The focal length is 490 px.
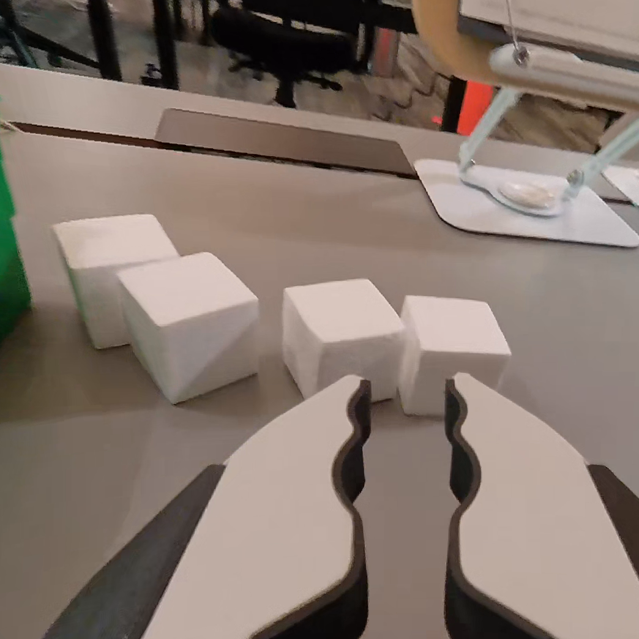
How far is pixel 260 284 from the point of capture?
362mm

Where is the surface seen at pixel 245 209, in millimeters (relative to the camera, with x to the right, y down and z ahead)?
(-55, -85, 452)

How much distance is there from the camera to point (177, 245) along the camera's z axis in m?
0.39

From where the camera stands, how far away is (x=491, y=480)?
0.08 meters

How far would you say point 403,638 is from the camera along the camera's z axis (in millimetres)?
169

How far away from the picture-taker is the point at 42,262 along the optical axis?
35.6 centimetres

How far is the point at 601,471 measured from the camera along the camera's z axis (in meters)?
0.08

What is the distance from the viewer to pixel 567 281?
412 mm

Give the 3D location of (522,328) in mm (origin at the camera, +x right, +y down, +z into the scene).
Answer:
(151, 7, 349)

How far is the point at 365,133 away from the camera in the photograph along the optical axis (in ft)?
2.15

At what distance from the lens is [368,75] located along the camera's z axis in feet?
13.33

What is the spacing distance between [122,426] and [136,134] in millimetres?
374

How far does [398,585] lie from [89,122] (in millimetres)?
522

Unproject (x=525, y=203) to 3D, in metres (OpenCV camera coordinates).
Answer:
(0.216, -0.118, 0.513)
